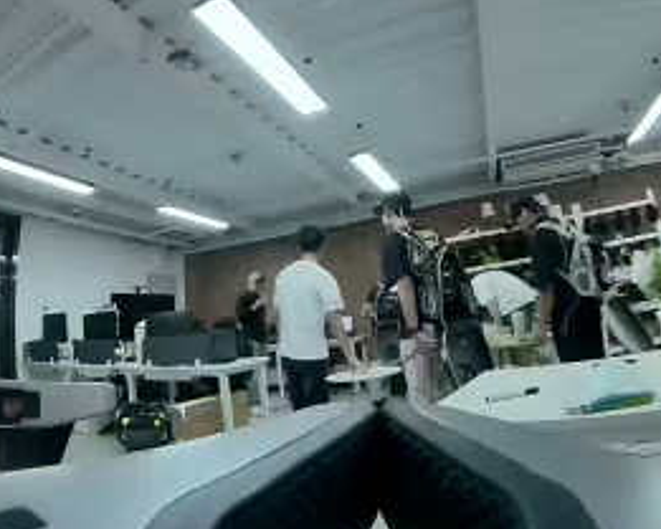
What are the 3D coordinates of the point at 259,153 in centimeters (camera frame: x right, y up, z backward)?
(-79.7, 121.0, -410.3)

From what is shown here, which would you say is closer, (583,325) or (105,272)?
(583,325)

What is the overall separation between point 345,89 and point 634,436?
10.098 feet

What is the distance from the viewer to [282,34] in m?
2.32

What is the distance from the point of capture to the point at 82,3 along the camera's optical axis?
1692 mm

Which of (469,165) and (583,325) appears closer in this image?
(583,325)

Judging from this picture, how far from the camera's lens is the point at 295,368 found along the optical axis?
8.521 feet

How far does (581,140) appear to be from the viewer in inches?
155.65

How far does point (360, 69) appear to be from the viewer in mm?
2766

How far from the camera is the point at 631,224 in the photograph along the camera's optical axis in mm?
3797

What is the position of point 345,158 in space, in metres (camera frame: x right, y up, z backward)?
(0.167, 1.259, -4.434)

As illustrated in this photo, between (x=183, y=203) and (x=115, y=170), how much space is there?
3.512 feet

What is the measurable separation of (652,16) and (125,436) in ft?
17.52

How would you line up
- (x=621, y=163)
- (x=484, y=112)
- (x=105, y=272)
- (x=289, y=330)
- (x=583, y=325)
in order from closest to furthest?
1. (x=583, y=325)
2. (x=289, y=330)
3. (x=484, y=112)
4. (x=621, y=163)
5. (x=105, y=272)

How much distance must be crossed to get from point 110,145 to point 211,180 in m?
1.39

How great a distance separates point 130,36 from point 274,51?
96.9 cm

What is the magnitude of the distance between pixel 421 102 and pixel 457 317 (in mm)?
2179

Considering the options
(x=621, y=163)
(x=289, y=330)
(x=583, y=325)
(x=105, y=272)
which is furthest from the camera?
(x=105, y=272)

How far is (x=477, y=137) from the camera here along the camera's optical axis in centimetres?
409.0

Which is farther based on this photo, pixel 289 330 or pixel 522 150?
pixel 522 150

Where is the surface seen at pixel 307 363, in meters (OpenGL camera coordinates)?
(-0.157, -0.661, -2.572)

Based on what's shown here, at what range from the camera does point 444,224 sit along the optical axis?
5.12 meters

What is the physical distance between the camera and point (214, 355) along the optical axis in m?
3.18
